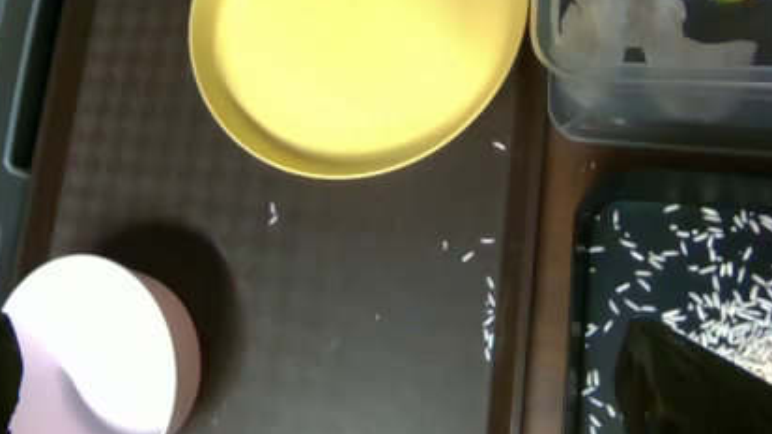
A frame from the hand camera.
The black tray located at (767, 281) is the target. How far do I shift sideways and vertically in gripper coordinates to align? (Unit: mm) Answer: 191 right, 85 down
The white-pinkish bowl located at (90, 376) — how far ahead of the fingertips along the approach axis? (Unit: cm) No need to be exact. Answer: 19
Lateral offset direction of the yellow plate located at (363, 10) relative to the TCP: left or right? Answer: right
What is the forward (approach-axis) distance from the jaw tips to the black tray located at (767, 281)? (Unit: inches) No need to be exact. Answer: 5
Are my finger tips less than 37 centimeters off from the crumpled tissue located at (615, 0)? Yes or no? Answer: Yes.
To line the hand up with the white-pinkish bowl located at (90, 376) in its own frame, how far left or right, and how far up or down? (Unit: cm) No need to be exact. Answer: 13 left, 20 down
